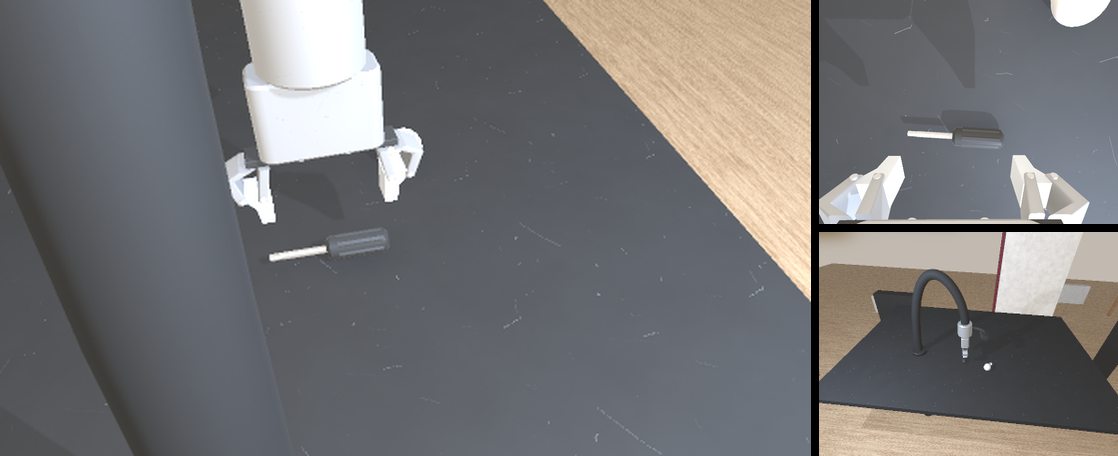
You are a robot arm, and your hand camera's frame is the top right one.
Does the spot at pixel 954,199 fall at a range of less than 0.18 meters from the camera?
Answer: no
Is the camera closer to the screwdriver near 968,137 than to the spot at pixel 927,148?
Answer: yes
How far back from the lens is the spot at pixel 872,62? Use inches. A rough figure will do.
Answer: I'd estimate 6 inches.
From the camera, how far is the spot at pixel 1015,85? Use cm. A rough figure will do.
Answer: It's about 17 centimeters away.
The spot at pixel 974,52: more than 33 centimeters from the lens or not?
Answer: no
